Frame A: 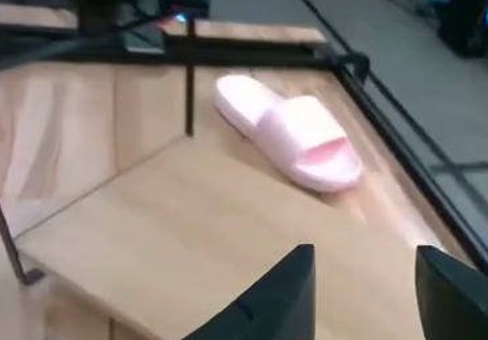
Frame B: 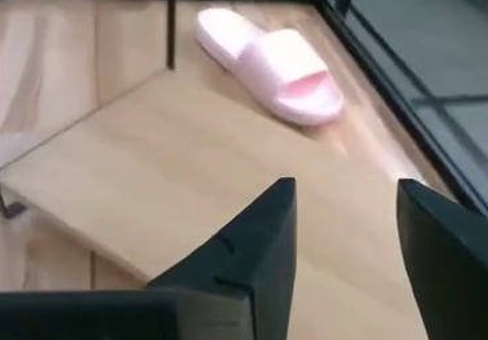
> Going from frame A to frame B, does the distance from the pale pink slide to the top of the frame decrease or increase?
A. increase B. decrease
B. decrease
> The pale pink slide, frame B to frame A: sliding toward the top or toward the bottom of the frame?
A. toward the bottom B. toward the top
A. toward the bottom
